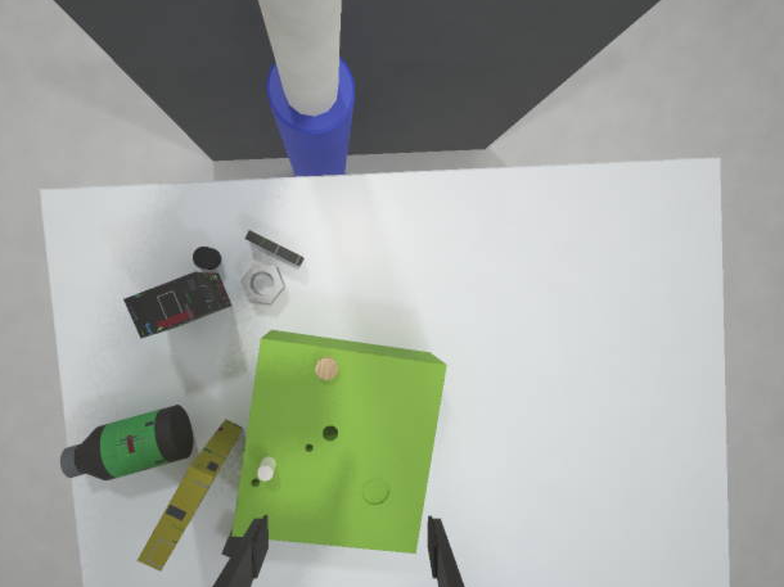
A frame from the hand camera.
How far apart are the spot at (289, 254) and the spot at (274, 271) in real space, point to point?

about 24 millimeters

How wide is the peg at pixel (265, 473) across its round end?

about 14 millimeters

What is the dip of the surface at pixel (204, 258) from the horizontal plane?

about 0°

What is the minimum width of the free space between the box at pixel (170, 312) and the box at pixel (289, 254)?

about 47 millimeters

